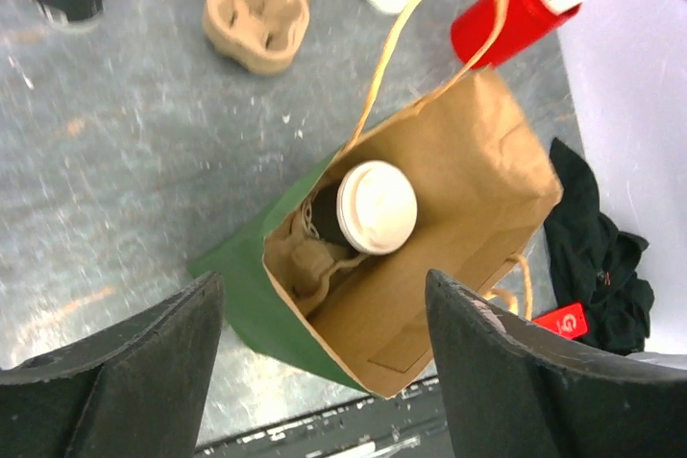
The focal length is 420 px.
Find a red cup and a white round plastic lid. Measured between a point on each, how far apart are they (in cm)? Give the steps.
Red cup: pixel (532, 20), depth ≈ 56.7 cm
White round plastic lid: pixel (377, 204), depth ≈ 38.6 cm
Offset across the image ≈ 35.4 cm
Depth offset = 56.7 - 38.6 = 18.1 cm
Straight-line distance = √(offset across the image² + depth offset²) = √(35.4² + 18.1²) = 39.8 cm
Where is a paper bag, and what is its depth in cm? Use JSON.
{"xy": [458, 141], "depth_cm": 34.5}
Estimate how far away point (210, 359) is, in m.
0.132
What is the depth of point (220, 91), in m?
0.488
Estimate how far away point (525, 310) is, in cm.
63.5
